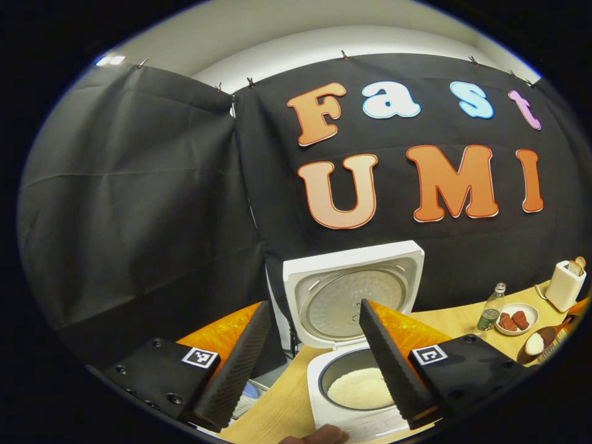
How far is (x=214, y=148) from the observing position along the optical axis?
2.693 feet

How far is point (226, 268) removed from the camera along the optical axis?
75.9 cm

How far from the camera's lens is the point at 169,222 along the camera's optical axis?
0.561 m

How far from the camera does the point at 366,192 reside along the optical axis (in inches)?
27.79

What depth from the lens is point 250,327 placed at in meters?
0.107

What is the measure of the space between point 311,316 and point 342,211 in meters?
0.546

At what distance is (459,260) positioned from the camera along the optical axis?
54.5 centimetres

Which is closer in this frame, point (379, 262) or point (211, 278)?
point (379, 262)

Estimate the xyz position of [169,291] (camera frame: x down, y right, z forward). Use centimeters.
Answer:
(24.7, -41.1, 50.2)

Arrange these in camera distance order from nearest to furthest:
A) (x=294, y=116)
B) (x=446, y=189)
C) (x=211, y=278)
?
(x=446, y=189), (x=211, y=278), (x=294, y=116)

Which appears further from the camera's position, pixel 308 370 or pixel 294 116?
pixel 294 116

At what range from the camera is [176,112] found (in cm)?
60.9

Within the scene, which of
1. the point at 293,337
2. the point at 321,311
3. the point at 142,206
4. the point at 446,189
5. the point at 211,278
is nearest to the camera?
the point at 321,311

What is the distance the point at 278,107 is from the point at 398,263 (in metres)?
0.982

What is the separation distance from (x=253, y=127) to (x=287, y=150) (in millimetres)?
285

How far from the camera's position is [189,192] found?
65.7cm

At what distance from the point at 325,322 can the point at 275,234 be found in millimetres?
687

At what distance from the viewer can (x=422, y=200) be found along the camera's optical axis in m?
0.598

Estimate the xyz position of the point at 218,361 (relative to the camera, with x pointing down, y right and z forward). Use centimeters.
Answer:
(7.3, -3.8, 6.5)

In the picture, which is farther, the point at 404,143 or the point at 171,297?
the point at 404,143

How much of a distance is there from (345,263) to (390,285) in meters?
0.107

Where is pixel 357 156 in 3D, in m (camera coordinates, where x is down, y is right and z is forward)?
(-0.287, 0.236, 0.698)
